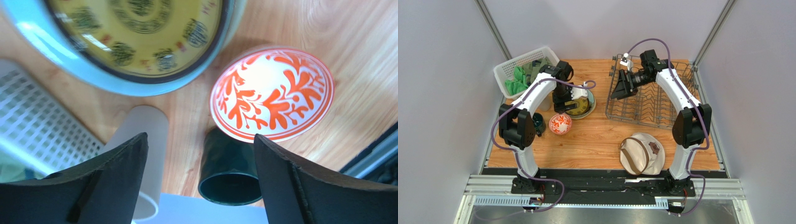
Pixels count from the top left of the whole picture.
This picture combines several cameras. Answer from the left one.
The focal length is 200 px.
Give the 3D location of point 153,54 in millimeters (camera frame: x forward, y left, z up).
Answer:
(200, 48, 59)

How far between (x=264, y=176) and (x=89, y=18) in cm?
19.3

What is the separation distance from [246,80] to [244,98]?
0.021m

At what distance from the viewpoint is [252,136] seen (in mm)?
225

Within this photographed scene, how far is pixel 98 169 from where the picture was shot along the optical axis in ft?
0.267

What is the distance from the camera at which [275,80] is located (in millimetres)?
226

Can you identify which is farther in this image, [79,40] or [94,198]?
[79,40]

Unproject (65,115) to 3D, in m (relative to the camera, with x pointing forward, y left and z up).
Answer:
(0.284, 0.193, -0.002)

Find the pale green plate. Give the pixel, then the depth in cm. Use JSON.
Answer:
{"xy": [56, 51], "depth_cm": 18.8}

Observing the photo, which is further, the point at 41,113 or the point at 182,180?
the point at 182,180

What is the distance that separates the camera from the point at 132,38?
0.191 metres

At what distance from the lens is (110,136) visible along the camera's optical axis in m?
0.337

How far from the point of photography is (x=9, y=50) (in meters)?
0.242

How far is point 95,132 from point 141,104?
0.113 meters

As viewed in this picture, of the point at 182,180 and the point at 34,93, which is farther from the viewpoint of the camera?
the point at 182,180

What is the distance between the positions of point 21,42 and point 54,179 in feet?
0.839

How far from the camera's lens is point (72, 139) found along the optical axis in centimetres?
27.6

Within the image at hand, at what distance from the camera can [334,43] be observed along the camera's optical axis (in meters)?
0.208
